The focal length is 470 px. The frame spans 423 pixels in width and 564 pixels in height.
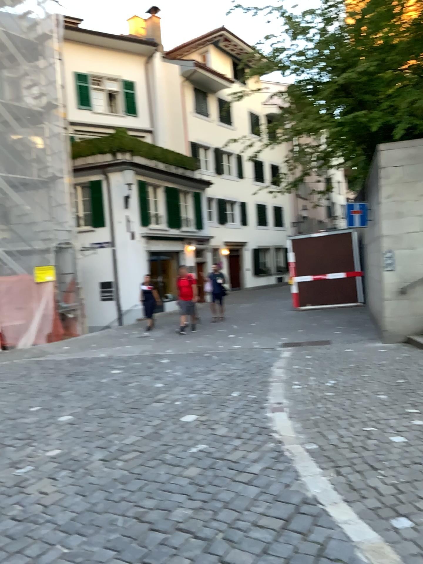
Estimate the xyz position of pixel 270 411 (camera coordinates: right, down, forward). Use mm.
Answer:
(601, 1355, 4684)

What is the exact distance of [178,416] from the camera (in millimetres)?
4738

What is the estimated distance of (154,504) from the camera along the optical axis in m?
2.93

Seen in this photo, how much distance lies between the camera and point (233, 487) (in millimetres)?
3111

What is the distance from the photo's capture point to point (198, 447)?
152 inches

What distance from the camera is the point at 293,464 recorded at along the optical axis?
340 centimetres

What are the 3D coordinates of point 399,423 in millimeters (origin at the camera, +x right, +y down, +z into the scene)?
(1601, 1252, 4004)

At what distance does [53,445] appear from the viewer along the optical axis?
13.5ft

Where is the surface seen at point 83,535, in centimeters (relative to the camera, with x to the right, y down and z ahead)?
(-71, 145, 263)

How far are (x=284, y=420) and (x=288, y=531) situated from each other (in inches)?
72.8

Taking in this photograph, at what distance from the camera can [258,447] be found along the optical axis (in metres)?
3.80

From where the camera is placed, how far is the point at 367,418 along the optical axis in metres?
4.19

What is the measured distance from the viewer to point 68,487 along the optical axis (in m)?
3.25

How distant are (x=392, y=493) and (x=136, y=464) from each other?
5.95 ft
